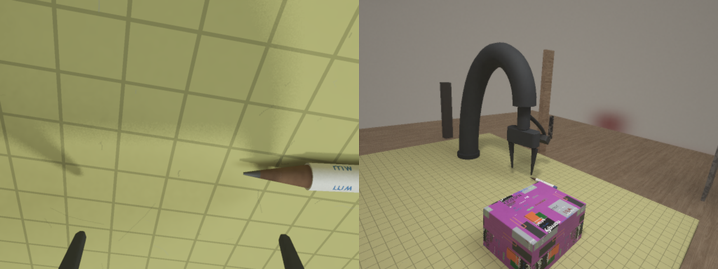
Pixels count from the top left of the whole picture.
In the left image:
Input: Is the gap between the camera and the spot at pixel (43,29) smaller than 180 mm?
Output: yep
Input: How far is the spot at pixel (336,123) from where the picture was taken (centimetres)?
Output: 12.8 cm or so.
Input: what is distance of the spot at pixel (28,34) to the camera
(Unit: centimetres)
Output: That's 10.7 cm.
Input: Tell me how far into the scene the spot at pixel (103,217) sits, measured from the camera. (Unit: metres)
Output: Its depth is about 0.169 m.
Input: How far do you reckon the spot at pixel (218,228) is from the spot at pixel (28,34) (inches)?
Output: Roughly 5.0 in.
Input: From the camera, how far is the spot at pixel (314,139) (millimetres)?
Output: About 133 mm.
